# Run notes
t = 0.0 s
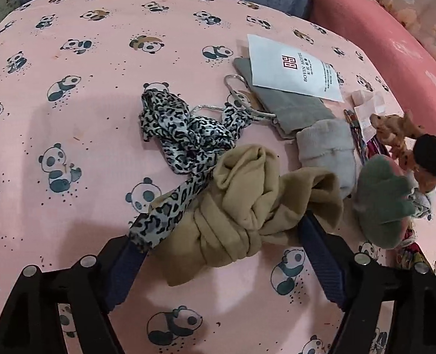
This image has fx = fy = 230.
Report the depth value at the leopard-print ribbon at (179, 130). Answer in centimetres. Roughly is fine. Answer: I'd say 13 cm.
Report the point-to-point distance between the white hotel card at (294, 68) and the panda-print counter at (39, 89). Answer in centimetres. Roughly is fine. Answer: Close to 24 cm.
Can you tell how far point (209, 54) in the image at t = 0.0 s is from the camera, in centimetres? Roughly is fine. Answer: Around 20 cm.
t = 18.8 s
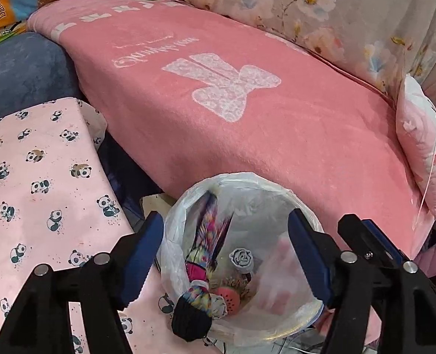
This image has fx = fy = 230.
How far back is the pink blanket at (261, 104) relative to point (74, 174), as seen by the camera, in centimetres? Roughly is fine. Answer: 16 cm, approximately.
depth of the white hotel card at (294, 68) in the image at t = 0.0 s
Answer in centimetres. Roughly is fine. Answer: Estimated at 20 cm.
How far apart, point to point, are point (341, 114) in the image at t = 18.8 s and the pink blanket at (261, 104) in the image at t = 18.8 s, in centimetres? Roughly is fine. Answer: Looks like 25 cm.
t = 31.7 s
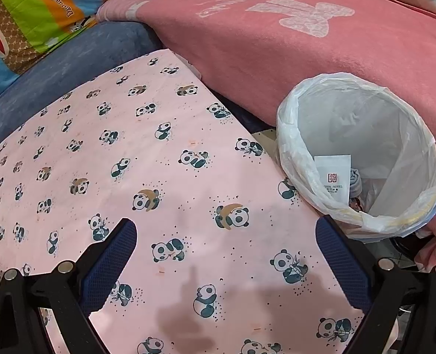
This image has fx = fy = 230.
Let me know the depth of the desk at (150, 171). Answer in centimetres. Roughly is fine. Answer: Roughly 28 cm.
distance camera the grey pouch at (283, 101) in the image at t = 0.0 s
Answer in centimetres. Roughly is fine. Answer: I'd say 18 cm.
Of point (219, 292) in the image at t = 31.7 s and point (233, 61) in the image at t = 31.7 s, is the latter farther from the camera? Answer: yes
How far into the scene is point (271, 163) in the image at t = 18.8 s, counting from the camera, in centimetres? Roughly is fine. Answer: That's 37 cm.
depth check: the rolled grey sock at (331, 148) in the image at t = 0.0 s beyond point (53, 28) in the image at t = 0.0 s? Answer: no
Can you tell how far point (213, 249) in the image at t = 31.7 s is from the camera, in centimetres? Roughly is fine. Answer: Estimated at 22 cm.
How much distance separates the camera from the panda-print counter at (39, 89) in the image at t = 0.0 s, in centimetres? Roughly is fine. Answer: It's about 14 cm away.
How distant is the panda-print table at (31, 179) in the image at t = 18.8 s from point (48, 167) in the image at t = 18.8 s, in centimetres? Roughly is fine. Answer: About 4 cm.
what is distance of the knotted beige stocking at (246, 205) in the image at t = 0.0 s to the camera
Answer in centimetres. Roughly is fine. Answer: About 10 cm from the camera.
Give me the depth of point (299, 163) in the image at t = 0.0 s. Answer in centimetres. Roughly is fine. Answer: Its depth is about 17 cm.
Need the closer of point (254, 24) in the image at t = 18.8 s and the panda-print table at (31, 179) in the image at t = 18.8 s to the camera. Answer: The panda-print table at (31, 179) in the image at t = 18.8 s is nearer the lens.
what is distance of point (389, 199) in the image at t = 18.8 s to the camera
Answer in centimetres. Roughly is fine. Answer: 39 cm.
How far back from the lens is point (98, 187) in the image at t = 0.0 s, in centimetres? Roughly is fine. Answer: Somewhere near 13 cm.
